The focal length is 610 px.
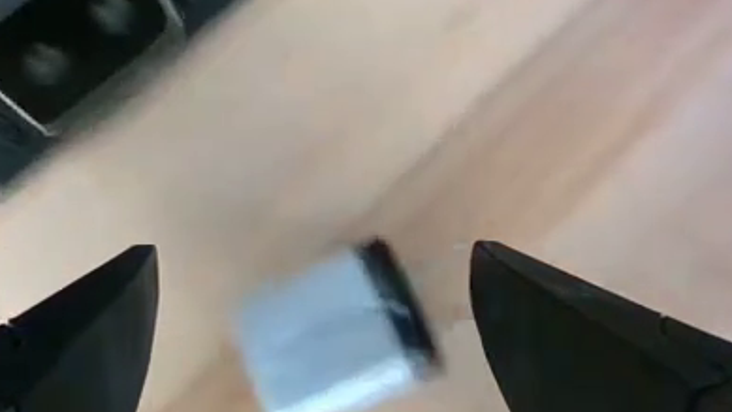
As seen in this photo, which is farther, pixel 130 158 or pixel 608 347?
pixel 130 158

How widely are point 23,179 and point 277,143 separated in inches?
2.67

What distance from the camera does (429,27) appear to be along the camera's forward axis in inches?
6.45

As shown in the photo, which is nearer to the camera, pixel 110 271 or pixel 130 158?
pixel 110 271

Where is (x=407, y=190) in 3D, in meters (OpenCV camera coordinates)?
(0.009, -0.004, 0.153)

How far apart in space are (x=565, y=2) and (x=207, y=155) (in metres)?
0.102

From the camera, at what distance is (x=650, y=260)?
15.2 centimetres

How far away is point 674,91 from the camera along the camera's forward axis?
0.533 ft

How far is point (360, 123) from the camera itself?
0.514 ft

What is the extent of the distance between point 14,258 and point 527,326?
123mm

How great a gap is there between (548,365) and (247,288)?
7.8cm

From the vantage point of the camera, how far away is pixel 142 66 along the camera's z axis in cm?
14.1

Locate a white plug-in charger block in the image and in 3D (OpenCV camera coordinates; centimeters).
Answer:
(334, 337), at (-0.7, 2.5, 11.7)

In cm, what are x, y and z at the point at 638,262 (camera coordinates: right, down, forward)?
(6.2, 1.3, 15.2)

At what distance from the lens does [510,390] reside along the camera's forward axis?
3.94 inches

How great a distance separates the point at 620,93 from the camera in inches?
6.36

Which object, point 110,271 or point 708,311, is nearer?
point 110,271

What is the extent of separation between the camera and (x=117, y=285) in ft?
0.273
